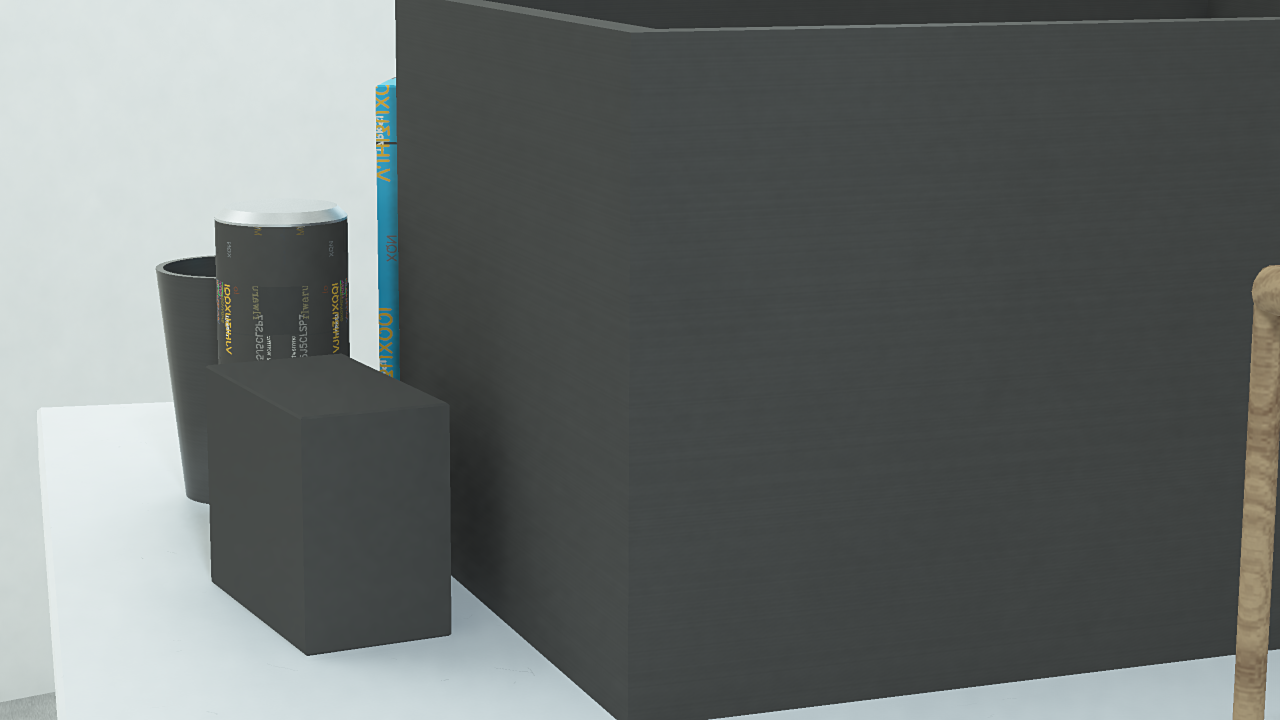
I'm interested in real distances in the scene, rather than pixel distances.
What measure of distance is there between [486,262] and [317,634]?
14.6 cm

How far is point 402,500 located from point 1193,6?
0.451 metres

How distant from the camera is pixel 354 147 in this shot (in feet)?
11.737

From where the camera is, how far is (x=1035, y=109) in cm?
82.6

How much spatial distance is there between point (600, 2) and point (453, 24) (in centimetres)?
10.4

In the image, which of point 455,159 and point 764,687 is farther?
point 455,159

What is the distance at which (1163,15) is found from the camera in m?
1.122

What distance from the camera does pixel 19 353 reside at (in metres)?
3.333

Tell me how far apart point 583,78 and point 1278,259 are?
24.8 cm

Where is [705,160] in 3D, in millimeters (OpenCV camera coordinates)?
(20, -61, 787)

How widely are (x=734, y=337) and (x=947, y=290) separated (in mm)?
75

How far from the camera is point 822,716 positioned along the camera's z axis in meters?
0.827

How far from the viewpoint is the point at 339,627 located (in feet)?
2.918

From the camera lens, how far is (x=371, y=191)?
11.827ft

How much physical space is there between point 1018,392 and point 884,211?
0.080 meters

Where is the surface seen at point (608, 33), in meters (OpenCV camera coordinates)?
(-0.010, -0.101, 0.789)

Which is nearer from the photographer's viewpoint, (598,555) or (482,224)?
(598,555)

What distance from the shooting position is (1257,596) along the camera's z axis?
2.050 feet

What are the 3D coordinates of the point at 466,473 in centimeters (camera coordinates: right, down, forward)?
(-6.5, 4.3, 96.0)

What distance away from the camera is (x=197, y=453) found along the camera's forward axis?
1.091m
